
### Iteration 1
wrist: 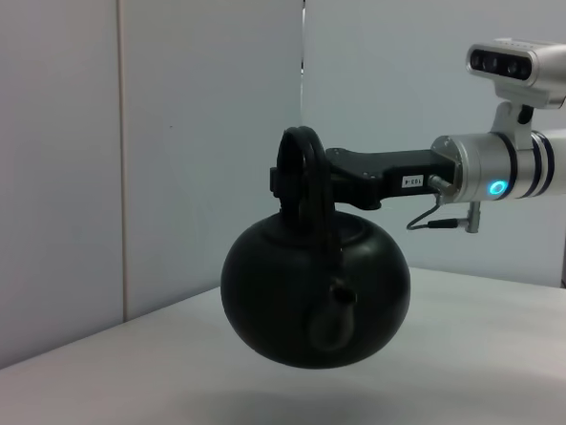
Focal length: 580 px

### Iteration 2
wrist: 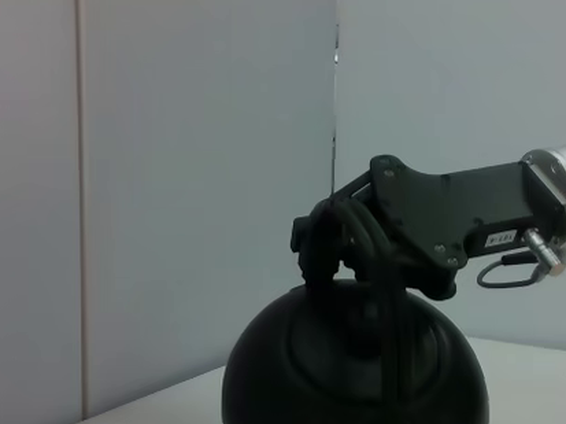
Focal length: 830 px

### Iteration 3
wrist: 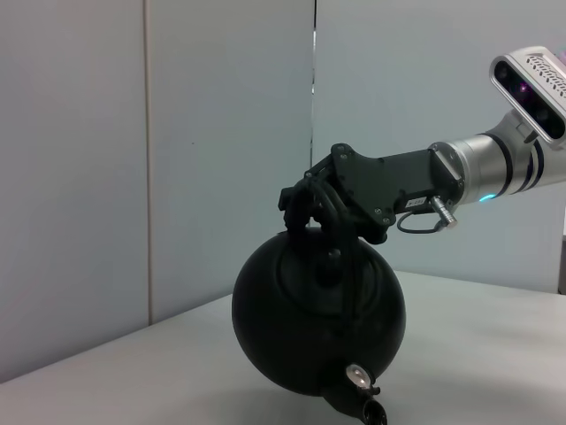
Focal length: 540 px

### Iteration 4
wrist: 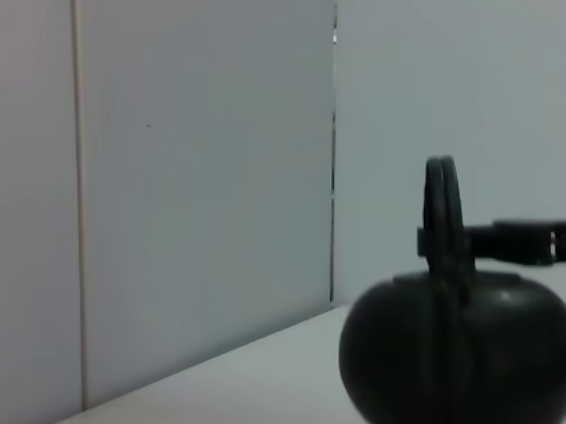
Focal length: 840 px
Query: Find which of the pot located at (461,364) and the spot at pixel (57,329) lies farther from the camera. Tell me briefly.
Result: The spot at pixel (57,329) is further.
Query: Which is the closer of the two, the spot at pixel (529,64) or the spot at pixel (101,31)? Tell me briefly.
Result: Looks like the spot at pixel (101,31).
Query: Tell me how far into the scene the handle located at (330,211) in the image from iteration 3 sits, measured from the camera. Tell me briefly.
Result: The handle located at (330,211) in the image from iteration 3 sits about 353 mm away.
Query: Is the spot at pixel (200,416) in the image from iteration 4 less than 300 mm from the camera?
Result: No.
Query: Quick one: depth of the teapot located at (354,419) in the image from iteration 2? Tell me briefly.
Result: About 347 mm.
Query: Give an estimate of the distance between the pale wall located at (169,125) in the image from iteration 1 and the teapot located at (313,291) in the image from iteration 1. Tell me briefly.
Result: Best guess: 387 mm.
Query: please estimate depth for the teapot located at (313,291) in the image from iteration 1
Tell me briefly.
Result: The depth is 345 mm.
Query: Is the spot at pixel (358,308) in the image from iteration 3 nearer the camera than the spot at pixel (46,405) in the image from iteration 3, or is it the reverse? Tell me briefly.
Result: the spot at pixel (358,308) in the image from iteration 3
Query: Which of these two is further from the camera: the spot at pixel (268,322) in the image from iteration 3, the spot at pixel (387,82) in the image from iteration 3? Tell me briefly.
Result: The spot at pixel (387,82) in the image from iteration 3 is deeper.
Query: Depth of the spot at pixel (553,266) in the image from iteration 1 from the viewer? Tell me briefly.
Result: About 807 mm.
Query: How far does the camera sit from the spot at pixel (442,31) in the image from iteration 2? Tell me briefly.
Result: Maybe 887 mm.
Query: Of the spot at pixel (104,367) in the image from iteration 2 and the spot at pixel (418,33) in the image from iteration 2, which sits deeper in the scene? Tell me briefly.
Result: The spot at pixel (418,33) in the image from iteration 2 is further away.
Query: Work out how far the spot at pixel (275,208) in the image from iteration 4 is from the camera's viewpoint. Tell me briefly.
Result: About 845 mm.
